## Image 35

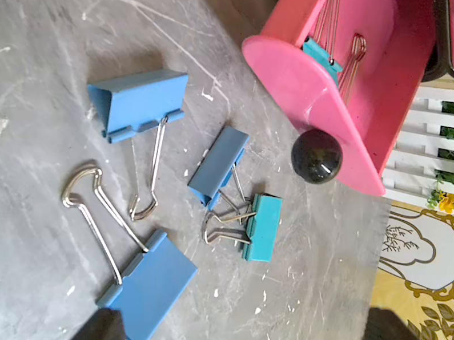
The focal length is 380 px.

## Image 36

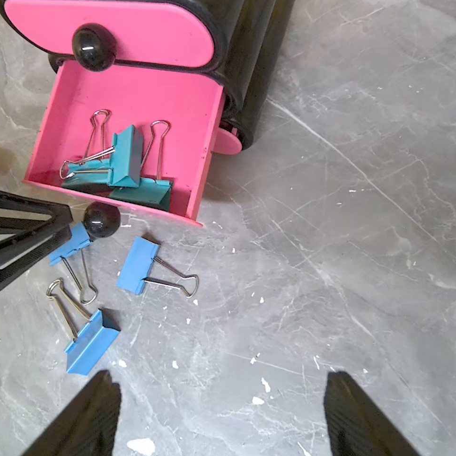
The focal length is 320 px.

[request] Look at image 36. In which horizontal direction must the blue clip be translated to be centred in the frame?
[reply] right
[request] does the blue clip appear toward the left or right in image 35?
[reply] left
